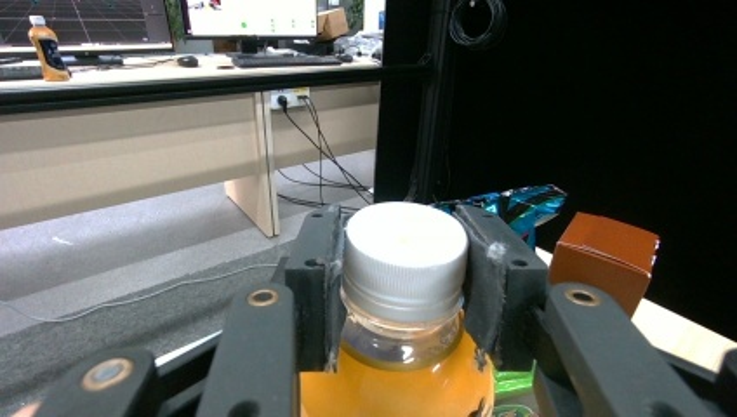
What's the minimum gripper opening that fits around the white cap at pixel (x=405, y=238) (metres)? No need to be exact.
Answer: Just about 0.03m.
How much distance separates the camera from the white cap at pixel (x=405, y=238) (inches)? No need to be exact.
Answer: About 3in from the camera.
